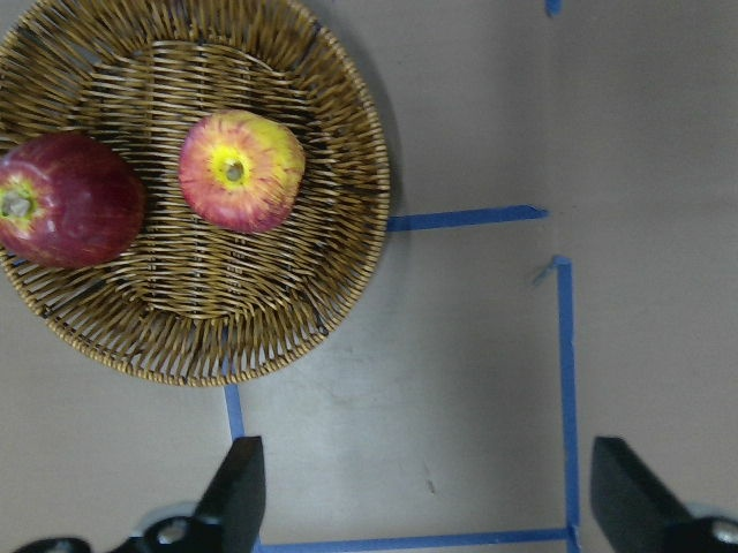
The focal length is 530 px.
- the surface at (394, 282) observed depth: 14.2 inches.
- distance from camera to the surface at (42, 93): 12.4 inches.
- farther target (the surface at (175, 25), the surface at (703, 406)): The surface at (703, 406).
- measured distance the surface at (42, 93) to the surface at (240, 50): 4.7 inches.
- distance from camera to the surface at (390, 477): 15.0 inches.
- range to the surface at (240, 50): 12.9 inches.
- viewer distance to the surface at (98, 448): 15.1 inches.
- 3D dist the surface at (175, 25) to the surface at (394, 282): 8.2 inches.
